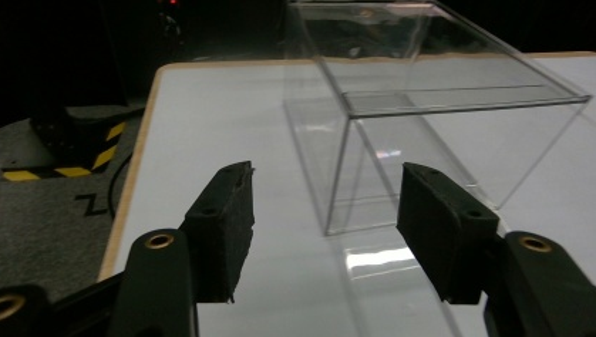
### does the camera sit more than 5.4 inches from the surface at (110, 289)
No.

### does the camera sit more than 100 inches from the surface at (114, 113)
No.

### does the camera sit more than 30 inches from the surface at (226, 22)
Yes.

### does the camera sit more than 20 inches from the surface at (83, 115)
Yes.

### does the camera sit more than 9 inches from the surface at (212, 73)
Yes.

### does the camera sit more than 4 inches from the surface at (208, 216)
No.

